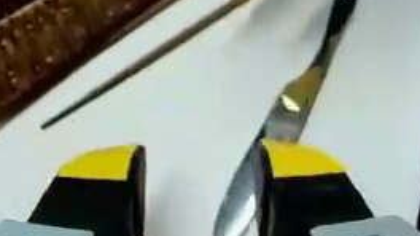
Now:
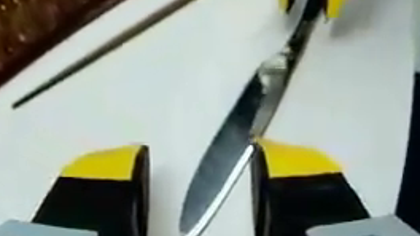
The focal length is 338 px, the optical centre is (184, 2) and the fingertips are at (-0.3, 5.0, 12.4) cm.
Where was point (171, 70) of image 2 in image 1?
[198, 91]
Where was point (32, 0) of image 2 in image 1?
[60, 22]
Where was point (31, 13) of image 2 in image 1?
[59, 35]
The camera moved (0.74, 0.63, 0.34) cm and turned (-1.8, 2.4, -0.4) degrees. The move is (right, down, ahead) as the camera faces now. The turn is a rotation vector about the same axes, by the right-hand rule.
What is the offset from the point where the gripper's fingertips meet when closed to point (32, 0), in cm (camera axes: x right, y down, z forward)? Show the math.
Match in image 1: (60, 22)
Lens distortion: too large to triangulate
Depth ≈ 19.6 cm
Right of the camera ≈ -9.5 cm
Down from the camera ≈ -0.1 cm
Offset = (right, down, depth) - fingertips = (-9.5, -0.1, 19.6) - (-0.3, 5.0, 12.4) = (-9.2, -5.1, 7.2) cm
Would the fingertips close on that exact spot? no
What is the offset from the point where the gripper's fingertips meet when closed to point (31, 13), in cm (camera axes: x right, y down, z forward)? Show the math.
Match in image 1: (59, 35)
Lens distortion: too large to triangulate
Depth ≈ 19.7 cm
Right of the camera ≈ -9.7 cm
Down from the camera ≈ 0.7 cm
Offset = (right, down, depth) - fingertips = (-9.7, 0.7, 19.7) - (-0.3, 5.0, 12.4) = (-9.4, -4.3, 7.3) cm
Would the fingertips close on that exact spot? no
